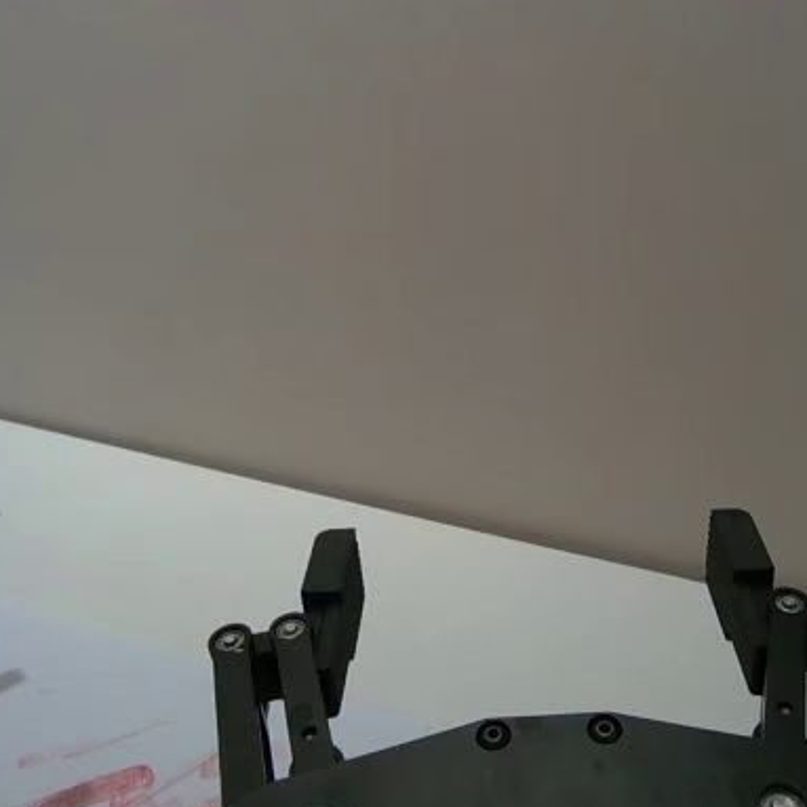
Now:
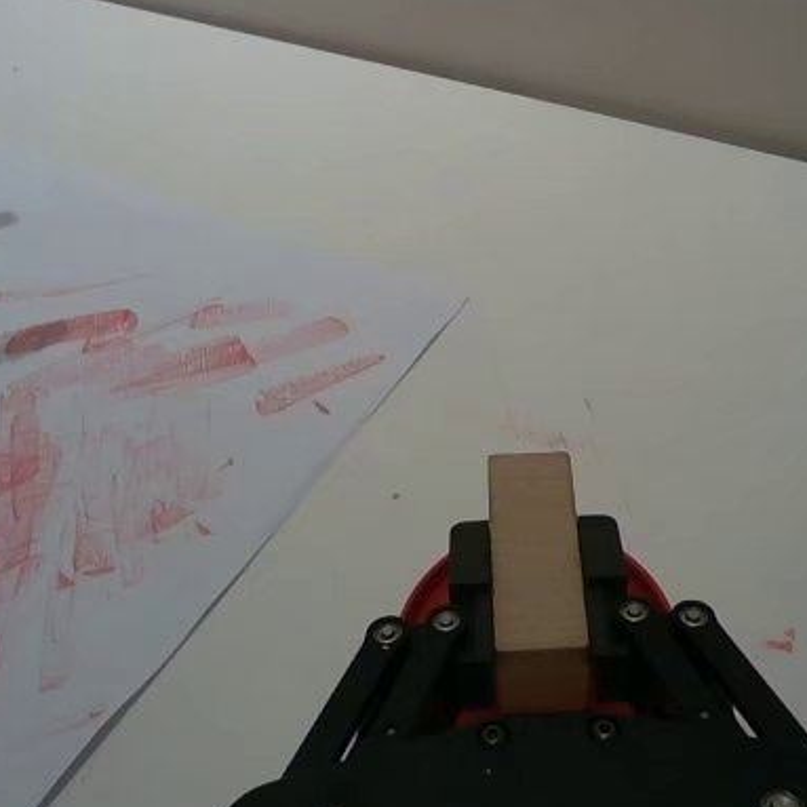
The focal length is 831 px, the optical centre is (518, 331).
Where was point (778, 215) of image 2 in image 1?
[654, 628]
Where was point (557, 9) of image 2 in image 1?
[470, 459]
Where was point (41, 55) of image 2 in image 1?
[23, 499]
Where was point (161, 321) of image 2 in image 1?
[174, 774]
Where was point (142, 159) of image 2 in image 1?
[133, 606]
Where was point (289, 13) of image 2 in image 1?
[244, 453]
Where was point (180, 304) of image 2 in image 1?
[189, 755]
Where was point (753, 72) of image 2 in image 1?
[621, 506]
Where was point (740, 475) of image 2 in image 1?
out of view
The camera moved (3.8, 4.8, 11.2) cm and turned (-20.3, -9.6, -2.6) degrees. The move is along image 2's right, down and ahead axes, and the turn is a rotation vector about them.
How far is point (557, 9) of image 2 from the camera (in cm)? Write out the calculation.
Match in image 1: (470, 459)
Lens distortion: small
With the camera's turn undone = (470, 459) rotated by (20.3, 9.6, 2.6) degrees = (612, 161)
Parallax in y = 161 - 9 = 152 px
Pixels from centre = 161 - 331 = -170 px
Depth = (focal length × move down - pixels from centre × move ahead) / parallax = (831 × 4.8 - (-170) × 11.2) / 152 = (3988.8 - (-1904)) / 152 = 5892.8 / 152 = 38.8 cm
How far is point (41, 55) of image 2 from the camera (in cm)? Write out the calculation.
Match in image 1: (23, 499)
Lens distortion: small
With the camera's turn undone = (23, 499) rotated by (20.3, 9.6, 2.6) degrees = (198, 181)
Parallax in x = 198 - 41 = 157 px
Pixels from centre = 198 - 518 = -320 px
Depth = (focal length × move right - pixels from centre × move ahead) / parallax = (831 × 3.8 - (-320) × 11.2) / 157 = (3157.8 - (-3584)) / 157 = 6741.8 / 157 = 42.9 cm
